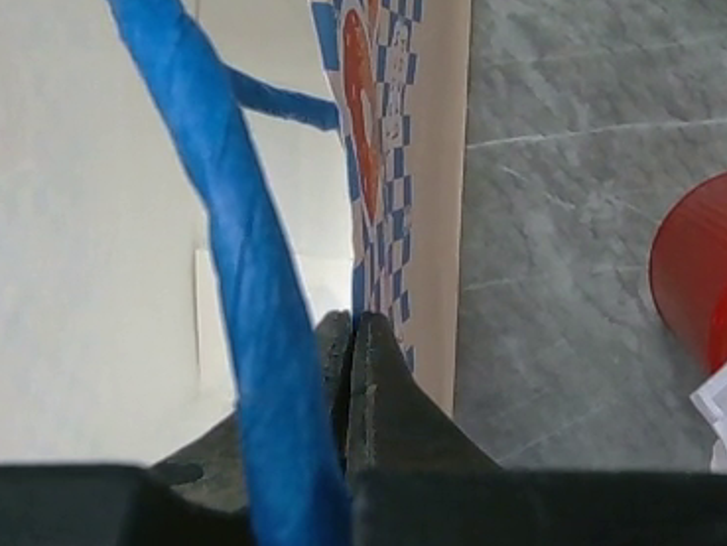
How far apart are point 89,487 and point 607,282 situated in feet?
1.327

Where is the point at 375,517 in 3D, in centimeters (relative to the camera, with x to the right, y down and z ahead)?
(0.1, 1.0, 3.3)

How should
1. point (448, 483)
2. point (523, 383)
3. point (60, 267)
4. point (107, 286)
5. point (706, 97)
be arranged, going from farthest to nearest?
1. point (523, 383)
2. point (706, 97)
3. point (107, 286)
4. point (60, 267)
5. point (448, 483)

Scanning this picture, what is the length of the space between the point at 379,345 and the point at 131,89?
0.230 m

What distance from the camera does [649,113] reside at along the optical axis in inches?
15.36

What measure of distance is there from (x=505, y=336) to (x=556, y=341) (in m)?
0.028

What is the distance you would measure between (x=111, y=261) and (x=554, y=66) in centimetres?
23.9

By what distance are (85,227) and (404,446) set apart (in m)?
0.243

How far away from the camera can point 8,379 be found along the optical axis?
0.268 m

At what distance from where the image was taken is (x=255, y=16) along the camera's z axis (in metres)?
0.380

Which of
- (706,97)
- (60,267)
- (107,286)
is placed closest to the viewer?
(60,267)

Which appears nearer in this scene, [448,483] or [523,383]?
[448,483]

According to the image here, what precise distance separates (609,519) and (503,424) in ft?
1.379

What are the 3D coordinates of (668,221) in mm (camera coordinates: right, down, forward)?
(157, -26, 393)

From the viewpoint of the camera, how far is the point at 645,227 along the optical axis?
403 millimetres

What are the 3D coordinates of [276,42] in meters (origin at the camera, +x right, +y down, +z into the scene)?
(-0.043, -0.115, 0.381)

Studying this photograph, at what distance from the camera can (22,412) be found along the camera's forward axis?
27.6 cm

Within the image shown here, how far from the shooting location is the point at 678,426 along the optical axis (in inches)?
16.61

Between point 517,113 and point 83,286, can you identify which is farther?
point 517,113

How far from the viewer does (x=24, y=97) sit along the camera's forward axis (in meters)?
0.258

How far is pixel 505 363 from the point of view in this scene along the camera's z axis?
0.433 m

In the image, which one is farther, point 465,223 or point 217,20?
point 465,223

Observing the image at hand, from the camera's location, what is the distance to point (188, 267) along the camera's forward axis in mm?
384
